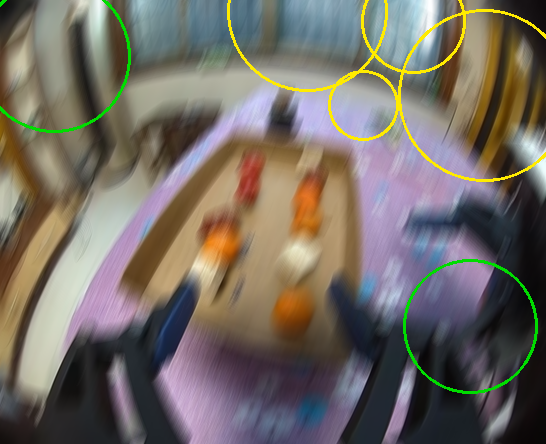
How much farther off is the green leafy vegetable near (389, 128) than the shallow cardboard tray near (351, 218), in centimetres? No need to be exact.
Approximately 23 cm.
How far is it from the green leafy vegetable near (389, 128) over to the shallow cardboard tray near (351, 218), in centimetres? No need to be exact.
Somewhere around 43 cm.
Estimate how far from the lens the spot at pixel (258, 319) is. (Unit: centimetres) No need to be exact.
Looks like 17 cm.
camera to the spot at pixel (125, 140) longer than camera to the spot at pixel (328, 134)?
yes
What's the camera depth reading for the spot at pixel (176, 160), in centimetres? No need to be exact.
It's 141 cm away.
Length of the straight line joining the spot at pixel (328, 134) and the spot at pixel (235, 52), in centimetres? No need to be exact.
Roughly 127 cm in a straight line.
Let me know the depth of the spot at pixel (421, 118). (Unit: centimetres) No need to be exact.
It's 103 cm away.
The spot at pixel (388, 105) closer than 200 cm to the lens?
yes
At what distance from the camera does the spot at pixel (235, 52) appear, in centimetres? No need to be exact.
Looks like 112 cm.
